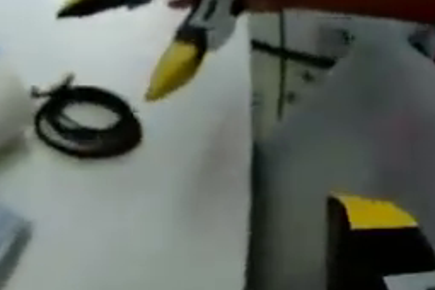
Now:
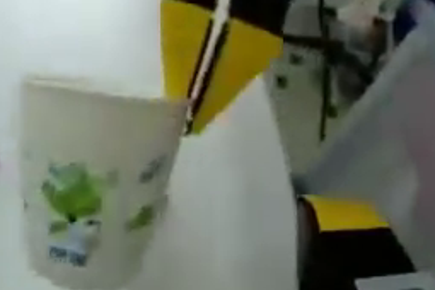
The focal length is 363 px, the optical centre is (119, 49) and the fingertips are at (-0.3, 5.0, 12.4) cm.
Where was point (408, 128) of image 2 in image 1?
[350, 112]
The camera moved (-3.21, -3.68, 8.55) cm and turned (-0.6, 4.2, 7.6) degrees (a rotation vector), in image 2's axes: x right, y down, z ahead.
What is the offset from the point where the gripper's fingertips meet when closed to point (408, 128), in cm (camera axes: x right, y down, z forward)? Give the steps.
In image 1: (350, 112)
Lens distortion: too large to triangulate
Depth: about 21.9 cm
Right of the camera: about 23.4 cm
Down from the camera: about 6.4 cm
From the fingertips = (right, down, depth) - fingertips = (23.4, 6.4, 21.9) - (-0.3, 5.0, 12.4) = (23.7, 1.4, 9.5) cm
Is that point where the fingertips would close? no
